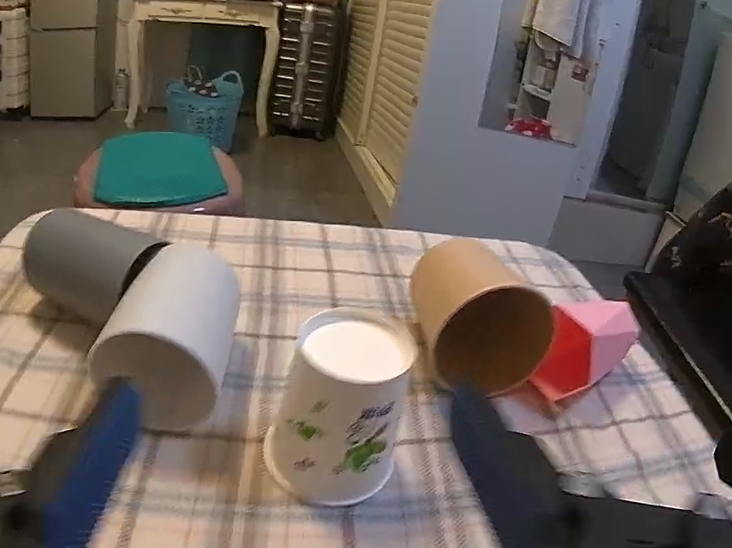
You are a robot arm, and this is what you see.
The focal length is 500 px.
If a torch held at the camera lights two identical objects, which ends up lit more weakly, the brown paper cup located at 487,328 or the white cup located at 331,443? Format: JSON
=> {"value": "the brown paper cup"}
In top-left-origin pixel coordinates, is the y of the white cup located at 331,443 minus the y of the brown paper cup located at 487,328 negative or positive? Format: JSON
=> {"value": "positive"}
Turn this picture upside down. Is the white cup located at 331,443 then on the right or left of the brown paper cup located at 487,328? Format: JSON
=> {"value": "right"}
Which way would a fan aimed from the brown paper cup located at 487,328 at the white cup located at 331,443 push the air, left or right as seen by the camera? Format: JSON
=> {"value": "left"}
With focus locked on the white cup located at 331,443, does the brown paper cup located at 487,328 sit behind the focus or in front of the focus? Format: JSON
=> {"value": "behind the focus"}
